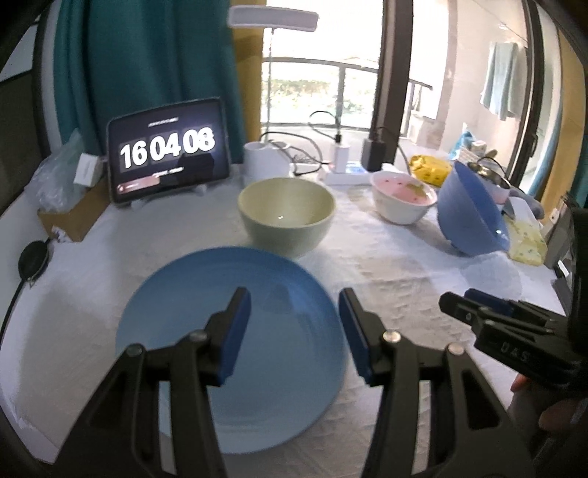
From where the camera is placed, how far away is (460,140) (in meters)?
0.441

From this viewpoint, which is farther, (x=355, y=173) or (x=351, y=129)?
(x=351, y=129)

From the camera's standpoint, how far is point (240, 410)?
137 mm

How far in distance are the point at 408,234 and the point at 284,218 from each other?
199 millimetres

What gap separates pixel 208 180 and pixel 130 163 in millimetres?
164

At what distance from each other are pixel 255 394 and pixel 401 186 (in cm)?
40.0

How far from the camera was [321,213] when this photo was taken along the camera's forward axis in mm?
298

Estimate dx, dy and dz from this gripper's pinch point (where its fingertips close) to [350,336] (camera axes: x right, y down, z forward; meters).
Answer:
(0.026, 0.009, -0.040)

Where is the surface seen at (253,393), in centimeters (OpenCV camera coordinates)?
(-3.1, 12.7, 15.0)

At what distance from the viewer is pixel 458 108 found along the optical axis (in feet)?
5.130

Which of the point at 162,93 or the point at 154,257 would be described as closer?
the point at 154,257

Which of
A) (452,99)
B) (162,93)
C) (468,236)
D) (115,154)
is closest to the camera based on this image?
(468,236)

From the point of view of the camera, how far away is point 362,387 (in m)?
0.160

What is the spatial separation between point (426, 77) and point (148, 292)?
8.728 feet

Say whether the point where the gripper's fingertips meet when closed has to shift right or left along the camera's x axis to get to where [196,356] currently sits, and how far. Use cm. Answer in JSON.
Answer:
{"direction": "left", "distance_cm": 3.4}

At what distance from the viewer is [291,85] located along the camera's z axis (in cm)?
161.2

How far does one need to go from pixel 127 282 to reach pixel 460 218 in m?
0.443

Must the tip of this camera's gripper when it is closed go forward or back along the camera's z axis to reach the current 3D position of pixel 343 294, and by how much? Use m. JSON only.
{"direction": "back", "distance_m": 0.023}

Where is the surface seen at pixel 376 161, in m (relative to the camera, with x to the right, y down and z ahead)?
(0.178, -0.160, 0.435)

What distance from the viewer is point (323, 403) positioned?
0.127 metres

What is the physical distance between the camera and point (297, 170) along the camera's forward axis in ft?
1.560

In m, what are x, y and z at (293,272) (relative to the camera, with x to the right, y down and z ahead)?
(0.001, 0.034, 0.219)

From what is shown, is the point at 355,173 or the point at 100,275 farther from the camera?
the point at 355,173

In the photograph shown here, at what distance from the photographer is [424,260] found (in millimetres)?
285

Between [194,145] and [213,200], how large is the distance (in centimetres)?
12.1

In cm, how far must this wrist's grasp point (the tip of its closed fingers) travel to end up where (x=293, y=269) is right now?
8.9

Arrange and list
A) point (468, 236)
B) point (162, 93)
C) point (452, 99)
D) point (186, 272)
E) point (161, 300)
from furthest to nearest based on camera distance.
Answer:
point (452, 99) > point (162, 93) > point (468, 236) > point (186, 272) > point (161, 300)
